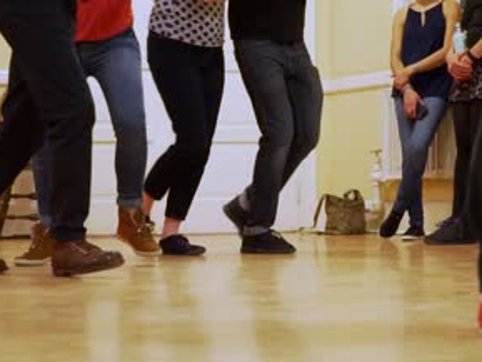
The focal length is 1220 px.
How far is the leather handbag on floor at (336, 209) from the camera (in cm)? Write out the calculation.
Endpoints: (313, 217), (365, 217)
True span ≈ 27.6 cm
Apparent span = 365 - 313 = 52 px
Depth = focal length · true span / apparent span = 1220 · 27.6 / 52 = 647.5 cm
